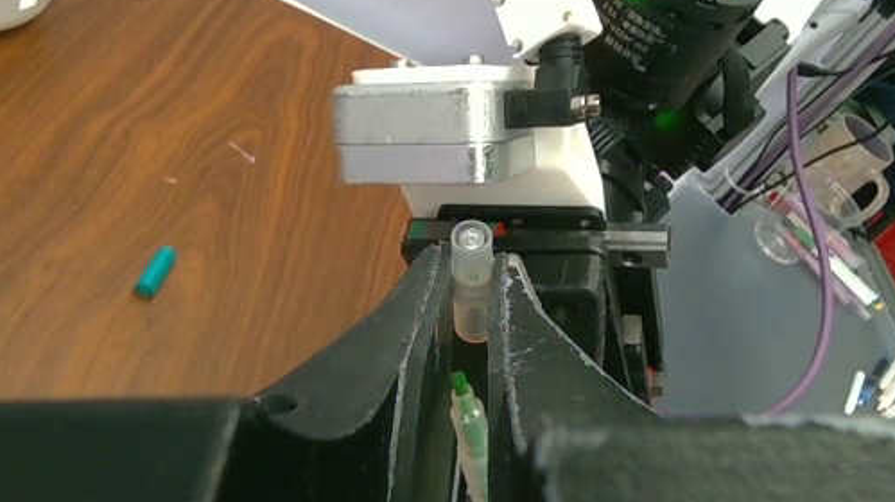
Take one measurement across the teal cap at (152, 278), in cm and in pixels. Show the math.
Physical span ≈ 3.5 cm
Opposite edges: (141, 297), (172, 247)
Span in the image = sqrt((172 - 141)^2 + (297 - 247)^2) = 59 px
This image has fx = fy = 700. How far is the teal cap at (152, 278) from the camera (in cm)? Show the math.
Distance from the camera = focal length * physical span / span in the image = 700 * 3.5 / 59 = 41.5 cm
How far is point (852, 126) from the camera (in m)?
0.929
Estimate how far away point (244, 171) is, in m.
0.514
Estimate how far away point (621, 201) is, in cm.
24.3
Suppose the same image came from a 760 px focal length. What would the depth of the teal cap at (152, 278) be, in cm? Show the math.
Distance from the camera = focal length * physical span / span in the image = 760 * 3.5 / 59 = 45.1 cm
